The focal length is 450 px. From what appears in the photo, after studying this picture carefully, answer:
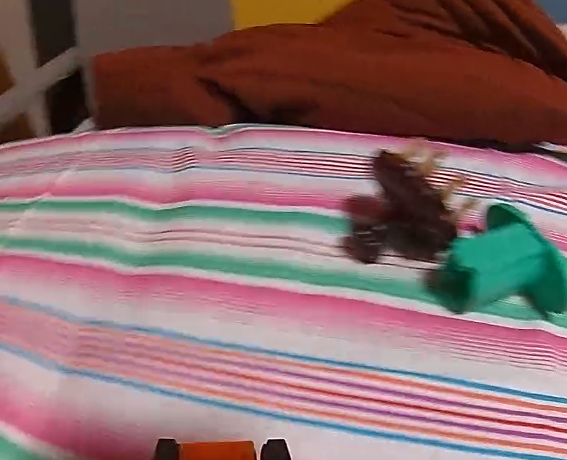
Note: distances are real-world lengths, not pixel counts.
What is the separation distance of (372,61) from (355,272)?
0.20 m

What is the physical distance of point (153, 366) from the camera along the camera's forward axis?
0.19 m

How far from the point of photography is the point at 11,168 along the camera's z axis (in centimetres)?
40.0

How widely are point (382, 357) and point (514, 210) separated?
4.48 inches

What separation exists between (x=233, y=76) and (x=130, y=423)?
0.32m

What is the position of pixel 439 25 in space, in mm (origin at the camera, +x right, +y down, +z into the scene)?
(178, -238, 448)

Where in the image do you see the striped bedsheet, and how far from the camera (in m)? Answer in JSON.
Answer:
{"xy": [376, 378], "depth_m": 0.183}

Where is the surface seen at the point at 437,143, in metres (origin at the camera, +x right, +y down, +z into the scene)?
(0.123, -0.073, 0.342)

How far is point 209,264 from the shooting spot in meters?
0.25

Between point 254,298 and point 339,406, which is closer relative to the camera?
point 339,406

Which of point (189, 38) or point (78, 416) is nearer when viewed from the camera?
point (78, 416)

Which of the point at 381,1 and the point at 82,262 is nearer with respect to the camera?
the point at 82,262

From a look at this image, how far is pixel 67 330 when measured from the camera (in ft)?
0.71

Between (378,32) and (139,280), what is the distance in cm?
40.2

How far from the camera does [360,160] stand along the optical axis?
1.056 ft

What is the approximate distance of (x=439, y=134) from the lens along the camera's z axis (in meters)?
0.34

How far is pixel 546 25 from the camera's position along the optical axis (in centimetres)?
34.9

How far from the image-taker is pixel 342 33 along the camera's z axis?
18.45 inches
